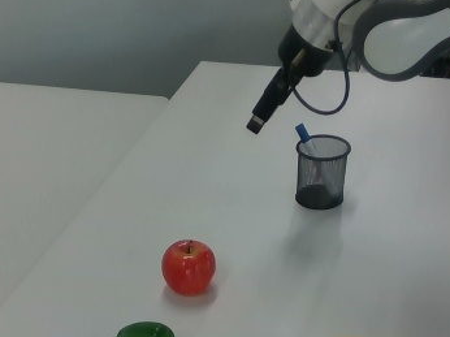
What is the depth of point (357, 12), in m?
1.035
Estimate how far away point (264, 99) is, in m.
1.134
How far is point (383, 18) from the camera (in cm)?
93.3
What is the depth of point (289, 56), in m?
1.113
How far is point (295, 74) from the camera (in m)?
1.125
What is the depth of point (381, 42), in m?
0.938
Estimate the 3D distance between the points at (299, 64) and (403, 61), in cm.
19.6
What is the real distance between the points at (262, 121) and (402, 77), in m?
0.255
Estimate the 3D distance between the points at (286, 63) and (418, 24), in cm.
23.6
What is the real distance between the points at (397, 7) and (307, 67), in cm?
19.9
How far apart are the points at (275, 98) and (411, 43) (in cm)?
24.1
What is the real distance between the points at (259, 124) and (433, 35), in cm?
31.7
